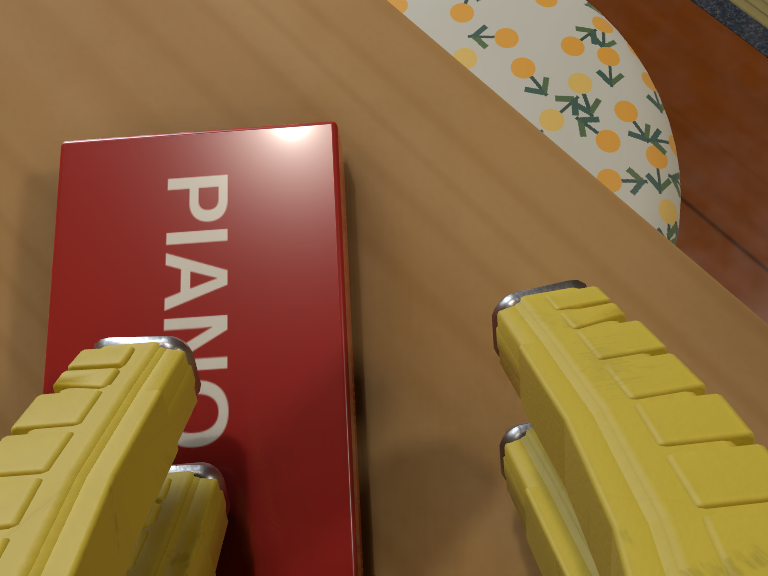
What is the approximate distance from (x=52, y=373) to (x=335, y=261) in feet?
0.23

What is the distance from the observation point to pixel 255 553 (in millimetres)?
154

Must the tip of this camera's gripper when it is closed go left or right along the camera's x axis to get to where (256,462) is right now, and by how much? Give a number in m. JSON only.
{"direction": "left", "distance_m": 0.022}

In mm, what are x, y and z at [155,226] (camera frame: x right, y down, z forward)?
(-55, -15, 176)

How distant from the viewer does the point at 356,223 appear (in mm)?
192

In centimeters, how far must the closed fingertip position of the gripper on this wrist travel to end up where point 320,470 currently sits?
2.0

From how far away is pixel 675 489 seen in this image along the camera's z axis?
0.09m

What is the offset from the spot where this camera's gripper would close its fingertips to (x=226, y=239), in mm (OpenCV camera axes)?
(-32, -38, 30)

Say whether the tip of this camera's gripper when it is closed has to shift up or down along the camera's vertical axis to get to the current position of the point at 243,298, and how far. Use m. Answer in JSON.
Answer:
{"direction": "up", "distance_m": 0.024}

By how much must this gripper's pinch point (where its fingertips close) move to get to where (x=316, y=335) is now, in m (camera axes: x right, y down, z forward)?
(-0.010, -0.016, 0.022)

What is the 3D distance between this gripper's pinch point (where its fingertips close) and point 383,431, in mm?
34

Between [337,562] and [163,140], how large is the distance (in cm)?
10.8

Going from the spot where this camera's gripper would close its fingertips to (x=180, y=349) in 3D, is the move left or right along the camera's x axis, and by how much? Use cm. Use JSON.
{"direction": "left", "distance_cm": 3.2}

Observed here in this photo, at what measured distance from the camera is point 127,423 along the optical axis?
0.11 metres

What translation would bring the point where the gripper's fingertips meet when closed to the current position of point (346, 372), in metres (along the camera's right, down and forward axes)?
(-0.003, -0.007, 0.020)

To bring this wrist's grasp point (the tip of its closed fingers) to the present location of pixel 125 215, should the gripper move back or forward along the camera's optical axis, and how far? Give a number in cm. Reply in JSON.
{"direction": "forward", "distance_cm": 3.3}

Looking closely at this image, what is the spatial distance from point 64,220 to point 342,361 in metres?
0.08

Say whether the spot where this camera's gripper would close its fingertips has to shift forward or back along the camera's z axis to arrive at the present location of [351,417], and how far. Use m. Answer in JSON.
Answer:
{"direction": "forward", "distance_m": 0.019}

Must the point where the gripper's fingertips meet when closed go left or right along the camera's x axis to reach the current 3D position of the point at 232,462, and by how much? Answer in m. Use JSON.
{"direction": "left", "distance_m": 0.027}

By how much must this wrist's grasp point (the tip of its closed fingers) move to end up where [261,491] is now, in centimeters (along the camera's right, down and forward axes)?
(-2.1, 1.7, 1.3)
